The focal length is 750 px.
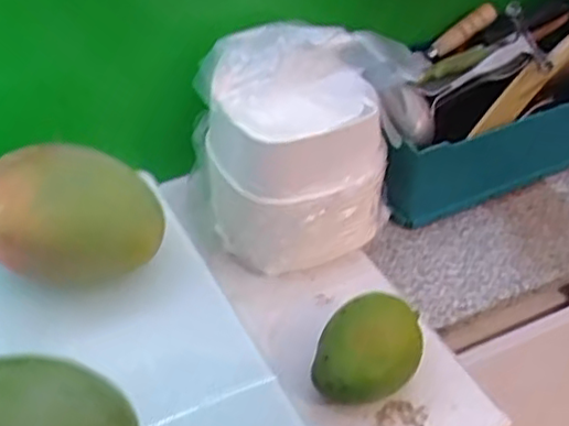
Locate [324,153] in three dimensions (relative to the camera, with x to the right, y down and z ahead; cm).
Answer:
(3.7, -5.5, 69.7)

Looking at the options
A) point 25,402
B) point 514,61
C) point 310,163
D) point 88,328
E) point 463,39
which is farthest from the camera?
point 463,39

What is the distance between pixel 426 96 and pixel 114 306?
463mm

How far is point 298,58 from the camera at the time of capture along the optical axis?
0.736 metres

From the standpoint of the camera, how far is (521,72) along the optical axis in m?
0.882

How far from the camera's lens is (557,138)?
89.8 cm

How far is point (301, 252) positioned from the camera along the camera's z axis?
2.456ft

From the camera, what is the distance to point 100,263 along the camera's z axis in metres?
0.569

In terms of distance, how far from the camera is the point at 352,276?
31.52 inches

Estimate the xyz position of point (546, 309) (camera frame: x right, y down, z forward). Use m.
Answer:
(0.309, 0.115, 0.895)

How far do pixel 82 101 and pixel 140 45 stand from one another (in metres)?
0.154

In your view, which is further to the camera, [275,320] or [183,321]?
[275,320]

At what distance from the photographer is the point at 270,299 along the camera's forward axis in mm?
734

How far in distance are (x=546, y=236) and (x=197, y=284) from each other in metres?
0.439

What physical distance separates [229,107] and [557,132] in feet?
1.354

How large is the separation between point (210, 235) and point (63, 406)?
363mm

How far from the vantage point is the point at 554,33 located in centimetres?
98.5

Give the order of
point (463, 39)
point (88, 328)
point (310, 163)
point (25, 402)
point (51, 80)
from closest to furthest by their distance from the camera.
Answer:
point (25, 402), point (88, 328), point (310, 163), point (463, 39), point (51, 80)

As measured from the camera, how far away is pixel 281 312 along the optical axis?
28.70 inches

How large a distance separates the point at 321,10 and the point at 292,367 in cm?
59.2

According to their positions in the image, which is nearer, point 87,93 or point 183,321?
point 183,321

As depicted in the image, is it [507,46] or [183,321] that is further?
[507,46]

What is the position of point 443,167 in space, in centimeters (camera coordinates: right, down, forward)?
(17.4, -4.9, 82.9)
